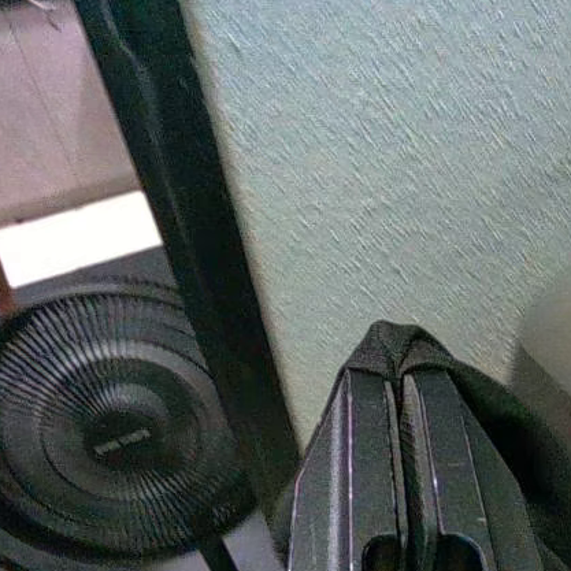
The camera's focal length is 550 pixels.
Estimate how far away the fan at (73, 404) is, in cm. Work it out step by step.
Real size ≈ 28.9 cm
Endpoints: (35, 304), (133, 557)
Size in the image = √((133 - 35)² + (557 - 304)²) = 271 px
Depth = focal length × real size / size in the image = 550 × 28.9 / 271 = 58.7 cm
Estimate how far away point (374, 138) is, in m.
0.256
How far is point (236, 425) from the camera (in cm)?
33.9
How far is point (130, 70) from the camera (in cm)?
21.1
